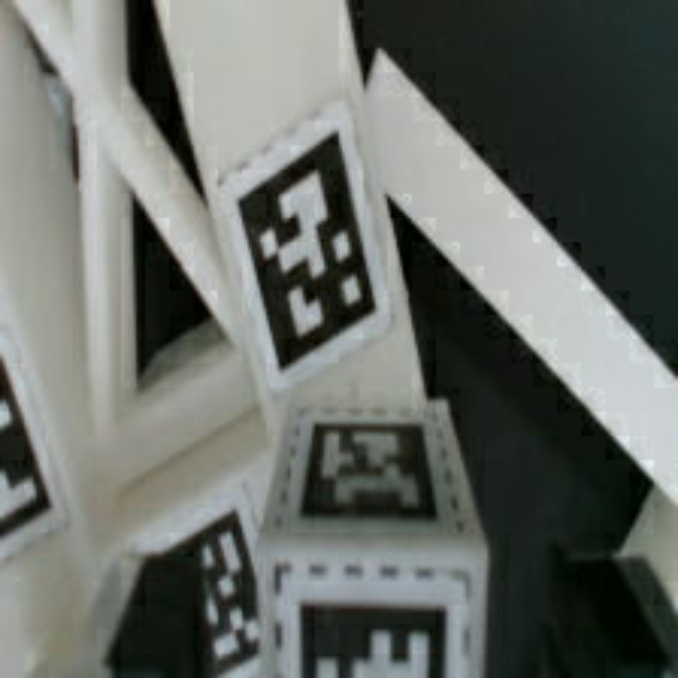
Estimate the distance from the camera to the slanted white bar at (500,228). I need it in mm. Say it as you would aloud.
One hundred fifty-two millimetres
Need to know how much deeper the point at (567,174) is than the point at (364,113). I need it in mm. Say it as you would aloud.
Ninety-three millimetres
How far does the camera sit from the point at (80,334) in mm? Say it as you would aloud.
One hundred seven millimetres
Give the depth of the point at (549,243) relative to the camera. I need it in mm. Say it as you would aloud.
One hundred fifty-three millimetres
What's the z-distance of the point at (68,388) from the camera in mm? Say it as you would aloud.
One hundred two millimetres
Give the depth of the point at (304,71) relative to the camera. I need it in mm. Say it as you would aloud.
Eighty-four millimetres
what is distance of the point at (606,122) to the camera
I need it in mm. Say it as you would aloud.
One hundred seventy-five millimetres
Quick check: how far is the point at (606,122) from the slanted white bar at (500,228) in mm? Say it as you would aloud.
Fifty-seven millimetres
